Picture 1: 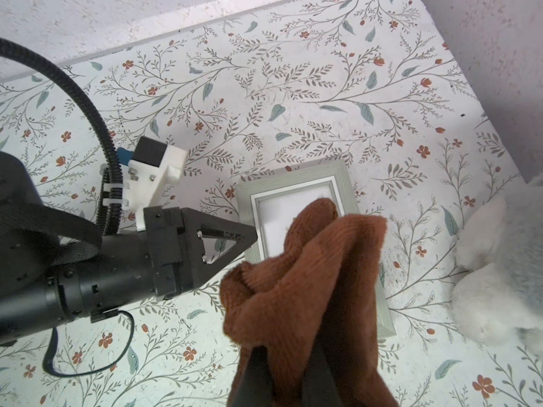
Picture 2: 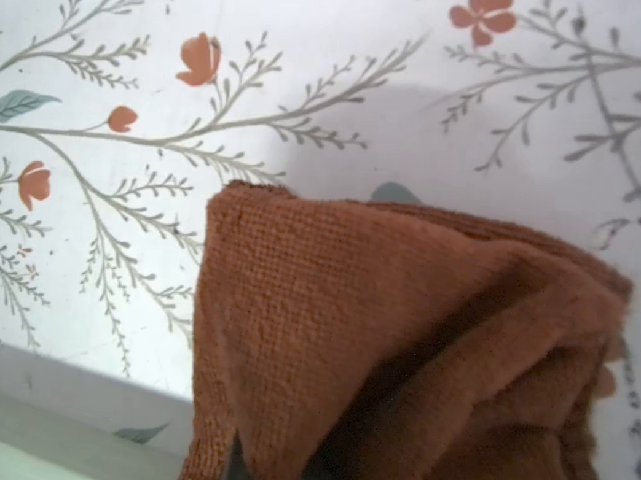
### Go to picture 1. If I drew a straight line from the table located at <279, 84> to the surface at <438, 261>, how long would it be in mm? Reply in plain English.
About 316 mm.

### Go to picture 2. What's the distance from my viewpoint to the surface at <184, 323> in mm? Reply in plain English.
It's 126 mm away.

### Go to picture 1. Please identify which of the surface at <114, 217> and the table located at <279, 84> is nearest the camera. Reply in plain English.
Pretty sure it's the surface at <114, 217>.

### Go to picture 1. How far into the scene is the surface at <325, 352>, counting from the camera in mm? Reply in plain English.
Estimated at 87 mm.

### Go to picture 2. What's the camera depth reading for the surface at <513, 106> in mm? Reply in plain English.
108 mm, roughly.

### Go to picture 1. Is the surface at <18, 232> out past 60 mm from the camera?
Yes.

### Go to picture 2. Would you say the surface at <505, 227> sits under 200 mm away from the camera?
Yes.

